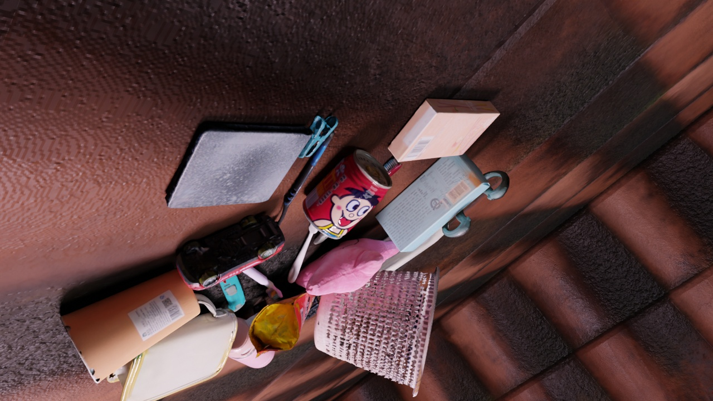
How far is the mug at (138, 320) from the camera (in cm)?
55.0
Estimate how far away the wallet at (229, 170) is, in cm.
47.4
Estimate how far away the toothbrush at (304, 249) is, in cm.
76.1
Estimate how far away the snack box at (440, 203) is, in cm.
80.7
